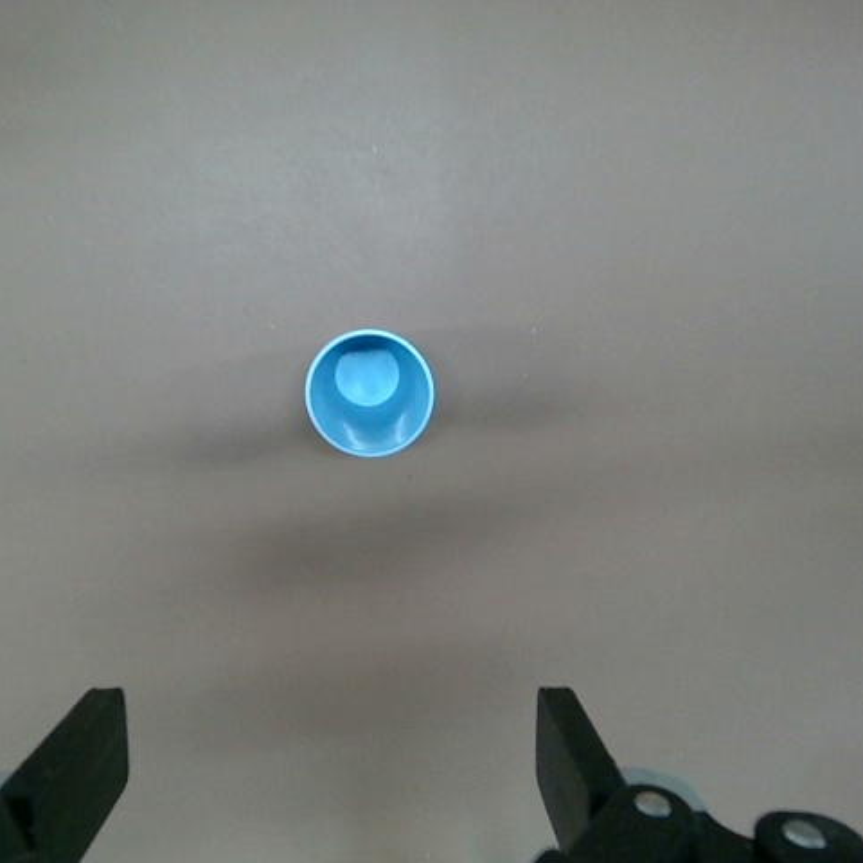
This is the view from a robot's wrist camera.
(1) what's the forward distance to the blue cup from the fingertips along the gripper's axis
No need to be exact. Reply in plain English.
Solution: Around 37 cm to go.
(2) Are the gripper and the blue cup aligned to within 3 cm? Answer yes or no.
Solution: No.
